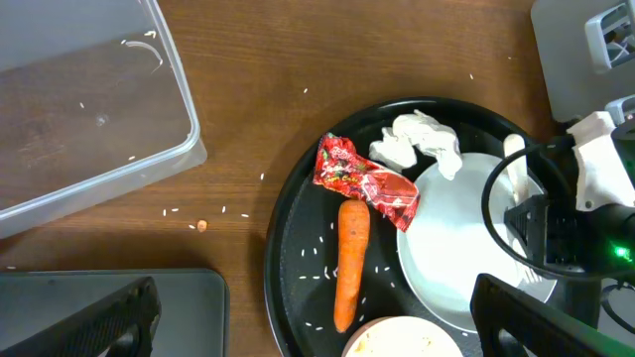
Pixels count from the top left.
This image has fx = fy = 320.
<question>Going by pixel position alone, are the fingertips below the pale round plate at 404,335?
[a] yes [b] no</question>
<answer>b</answer>
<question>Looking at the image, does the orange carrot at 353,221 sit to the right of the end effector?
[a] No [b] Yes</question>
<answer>b</answer>
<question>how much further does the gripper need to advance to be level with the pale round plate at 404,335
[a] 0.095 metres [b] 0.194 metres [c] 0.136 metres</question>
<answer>c</answer>
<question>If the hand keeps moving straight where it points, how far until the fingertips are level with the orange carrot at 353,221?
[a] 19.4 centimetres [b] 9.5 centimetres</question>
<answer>a</answer>
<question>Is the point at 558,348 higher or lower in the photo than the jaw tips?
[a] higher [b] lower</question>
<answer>b</answer>
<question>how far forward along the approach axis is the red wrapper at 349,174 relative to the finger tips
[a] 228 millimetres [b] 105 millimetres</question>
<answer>a</answer>
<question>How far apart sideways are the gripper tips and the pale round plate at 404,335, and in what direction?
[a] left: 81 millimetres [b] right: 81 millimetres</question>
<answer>b</answer>
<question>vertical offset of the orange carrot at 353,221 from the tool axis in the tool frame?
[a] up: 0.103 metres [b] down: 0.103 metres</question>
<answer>b</answer>
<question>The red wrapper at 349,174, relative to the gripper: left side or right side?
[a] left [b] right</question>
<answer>b</answer>
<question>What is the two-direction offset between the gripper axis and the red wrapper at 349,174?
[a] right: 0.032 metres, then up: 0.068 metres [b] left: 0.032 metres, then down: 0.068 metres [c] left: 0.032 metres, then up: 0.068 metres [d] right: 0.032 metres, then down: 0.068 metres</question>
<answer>d</answer>
